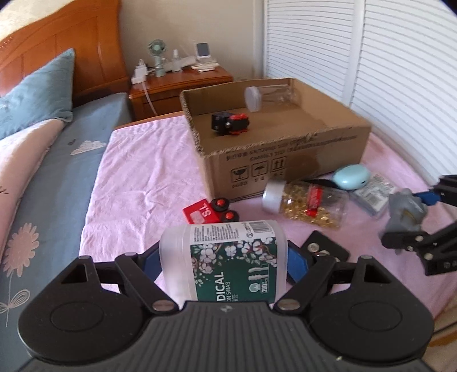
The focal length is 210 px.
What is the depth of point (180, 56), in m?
1.024
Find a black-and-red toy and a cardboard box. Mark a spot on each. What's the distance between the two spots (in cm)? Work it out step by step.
Black-and-red toy: pixel (202, 212), depth ≈ 21.8 cm
Cardboard box: pixel (311, 137), depth ≈ 22.4 cm
Offset in the image plane ≈ 14.8 cm
Depth offset = 22.4 − 21.8 = 0.6 cm
Straight-line distance = √(offset in the image plane² + depth offset²) = √(14.8² + 0.6²) = 14.8 cm
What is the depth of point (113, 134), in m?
0.405
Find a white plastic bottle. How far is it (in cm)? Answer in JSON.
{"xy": [230, 261], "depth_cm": 11.5}
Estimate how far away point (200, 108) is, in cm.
40.4
